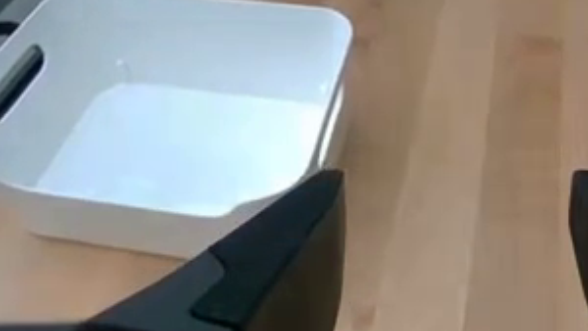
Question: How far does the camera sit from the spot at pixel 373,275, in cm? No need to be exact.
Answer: Relative to the camera, the spot at pixel 373,275 sits at a depth of 35 centimeters.

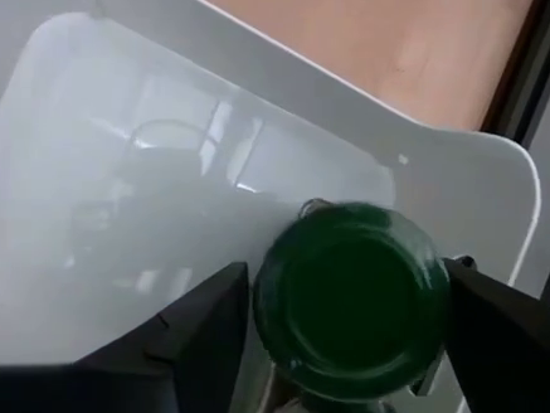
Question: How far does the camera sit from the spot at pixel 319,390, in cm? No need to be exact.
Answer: Relative to the camera, the spot at pixel 319,390 sits at a depth of 9 centimeters.

